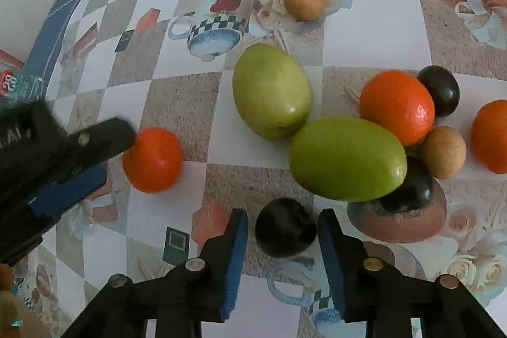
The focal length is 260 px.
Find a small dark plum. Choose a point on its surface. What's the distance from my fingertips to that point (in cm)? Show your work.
Where the fingertips would meet: pixel (282, 221), depth ≈ 12.9 cm
Small dark plum: pixel (286, 227), depth ≈ 11.1 cm
Ahead = object depth - fingertip depth = 11.1 - 12.9 = -1.8 cm
Right of the fingertips ≈ 0.2 cm
Down from the fingertips ≈ -0.2 cm
Straight-line distance = sqrt(ahead^2 + right^2 + down^2) = sqrt((-1.8)^2 + 0.2^2 + (-0.2)^2) = 1.8 cm
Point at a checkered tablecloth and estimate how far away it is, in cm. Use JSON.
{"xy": [370, 37], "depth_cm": 13.8}
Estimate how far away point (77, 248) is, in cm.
17.4
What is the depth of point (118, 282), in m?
0.063
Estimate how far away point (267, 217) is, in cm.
11.5
